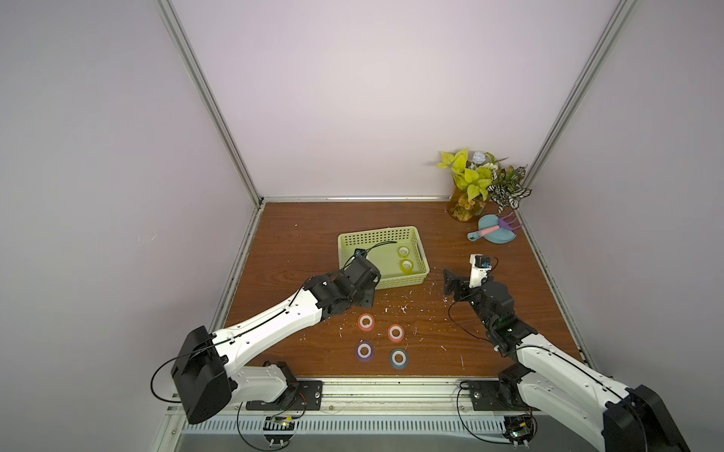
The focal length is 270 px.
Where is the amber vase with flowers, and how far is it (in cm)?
(464, 209), 110.4 cm
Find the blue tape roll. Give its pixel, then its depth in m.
(399, 357), 0.812 m
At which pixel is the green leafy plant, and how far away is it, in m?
(501, 187), 0.913 m
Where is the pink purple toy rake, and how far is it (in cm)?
(502, 224), 113.3 cm
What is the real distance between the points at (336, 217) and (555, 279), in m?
0.888
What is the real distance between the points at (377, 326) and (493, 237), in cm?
58.1
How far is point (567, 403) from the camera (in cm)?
53.3
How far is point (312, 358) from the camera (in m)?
0.818
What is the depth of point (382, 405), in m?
0.739
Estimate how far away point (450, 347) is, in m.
0.836
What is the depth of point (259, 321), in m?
0.471
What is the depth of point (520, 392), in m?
0.631
